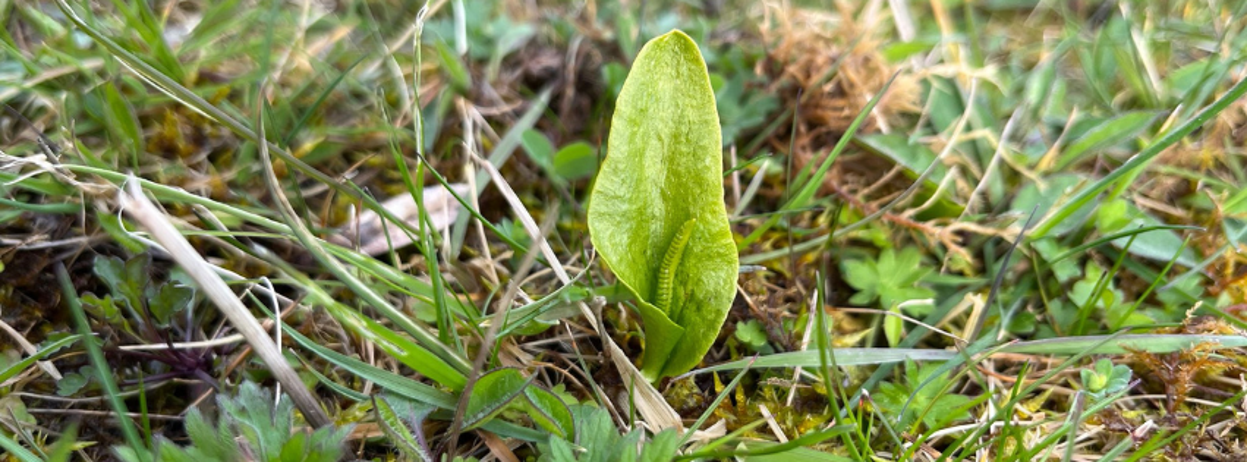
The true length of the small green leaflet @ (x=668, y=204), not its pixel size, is 2.5 in.
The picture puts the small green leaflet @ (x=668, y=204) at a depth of 6.6 in.
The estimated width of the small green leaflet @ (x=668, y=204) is 1.0 in.
